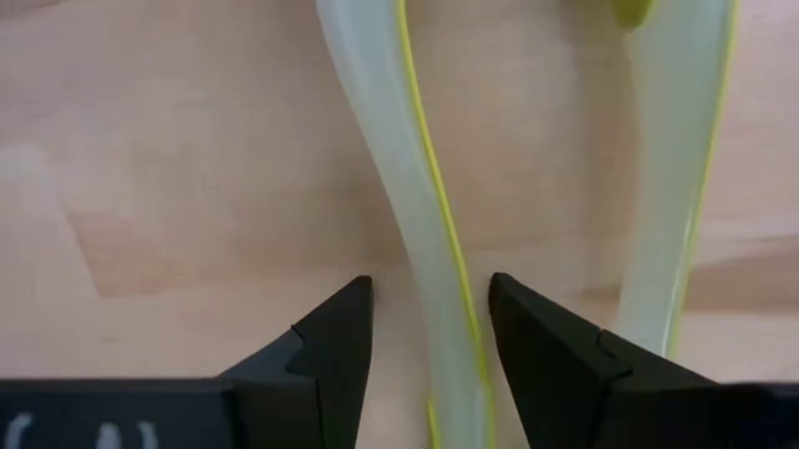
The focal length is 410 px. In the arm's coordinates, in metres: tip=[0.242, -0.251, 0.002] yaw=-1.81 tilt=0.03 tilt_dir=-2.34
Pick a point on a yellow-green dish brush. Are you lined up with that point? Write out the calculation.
Yellow-green dish brush: pixel (418, 212)
Going straight down, the gripper lands at: (439, 297)
Offset right in the picture ≈ -0.006 m
Offset up in the picture ≈ 0.023 m
Picture right, in the arm's axes = (cos(yaw), sin(yaw)) = (cos(-1.81), sin(-1.81)) = (-0.237, -0.972)
Picture up, in the arm's axes = (-sin(yaw), cos(yaw)) = (0.972, -0.237)
Move = offset right × picture right + offset up × picture up = -0.006 × (-0.237, -0.972) + 0.023 × (0.972, -0.237) = (0.024, 0.000) m
Goal = tip + move = (0.242, -0.251) + (0.024, 0.000) = (0.266, -0.251) m
Distance to move = √(0.024² + 0.000²) = 0.024 m
Lined up (within 0.02 m)? 0.024 ≥ 0.02, so no
